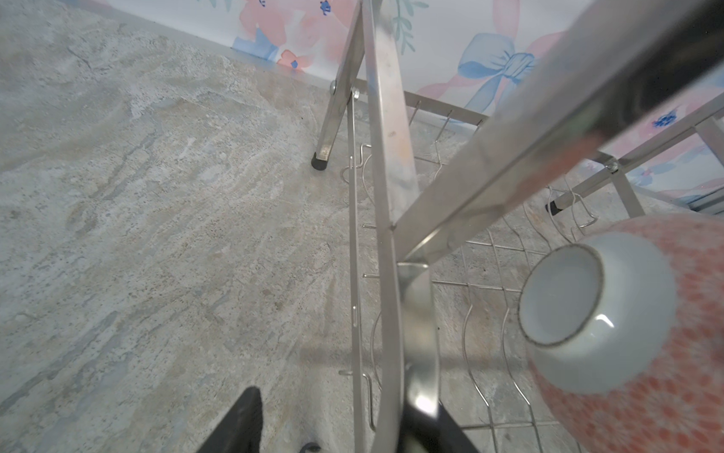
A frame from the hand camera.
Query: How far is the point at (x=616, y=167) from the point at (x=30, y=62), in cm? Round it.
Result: 56 cm.
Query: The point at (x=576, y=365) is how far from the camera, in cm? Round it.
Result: 12 cm.
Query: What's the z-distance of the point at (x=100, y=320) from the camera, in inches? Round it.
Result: 7 in.
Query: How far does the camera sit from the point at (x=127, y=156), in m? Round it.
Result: 0.22 m.
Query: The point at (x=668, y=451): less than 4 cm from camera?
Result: No.
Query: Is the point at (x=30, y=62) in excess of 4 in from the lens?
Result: Yes.
